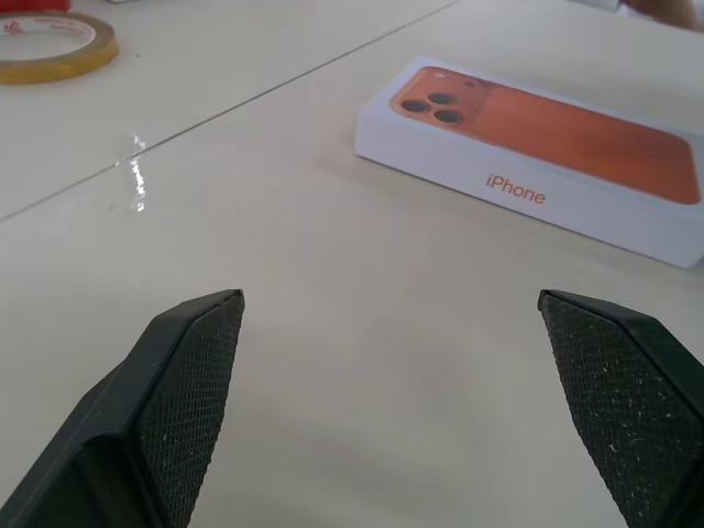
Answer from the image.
Q1. what depth is the lid located at (550, 132) at
In millimeters, please. A rough figure will do.
A1. 241 millimetres

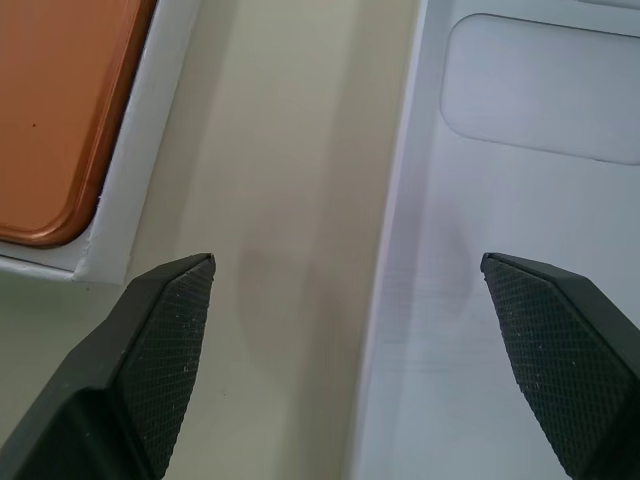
Q2. what depth is the surface at (596, 176) at
In millimeters, please. A rough figure will do.
A2. 124 millimetres

